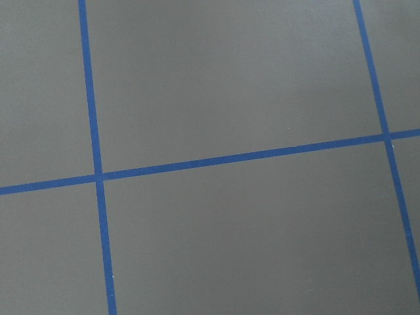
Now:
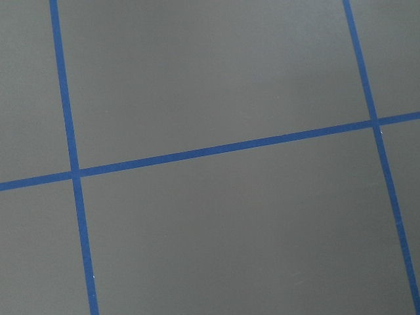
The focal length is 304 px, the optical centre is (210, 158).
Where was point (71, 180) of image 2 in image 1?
[94, 182]
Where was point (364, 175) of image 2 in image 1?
[375, 187]
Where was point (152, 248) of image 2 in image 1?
[169, 251]
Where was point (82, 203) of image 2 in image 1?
[104, 206]
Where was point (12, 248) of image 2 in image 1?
[36, 246]
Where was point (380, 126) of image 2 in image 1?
[392, 141]
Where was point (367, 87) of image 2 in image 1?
[380, 102]
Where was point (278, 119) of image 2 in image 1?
[293, 130]
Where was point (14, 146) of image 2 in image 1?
[42, 148]
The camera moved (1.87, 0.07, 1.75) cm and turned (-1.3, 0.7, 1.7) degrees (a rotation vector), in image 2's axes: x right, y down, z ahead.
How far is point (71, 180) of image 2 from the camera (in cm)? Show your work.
Same point in image 1: (94, 182)
Lens distortion: small
Without the rotation = (94, 182) rotated by (1.3, -0.7, -1.7) degrees = (91, 179)
Shift in x = 91 - 71 = 20 px
Pixels from centre = 91 - 210 = -119 px
Depth = (focal length × move right - pixels from centre × move ahead) / shift = (304 × 1.87 - (-119) × 1.75) / 20 = (568.48 - (-208.25)) / 20 = 776.73 / 20 = 38.8 cm
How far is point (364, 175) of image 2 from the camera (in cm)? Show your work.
Same point in image 1: (375, 187)
Lens distortion: small
Without the rotation = (375, 187) rotated by (1.3, -0.7, -1.7) degrees = (371, 175)
Shift in x = 371 - 364 = 7 px, too small to triangulate
Estimated depth ≈ 41.3 cm
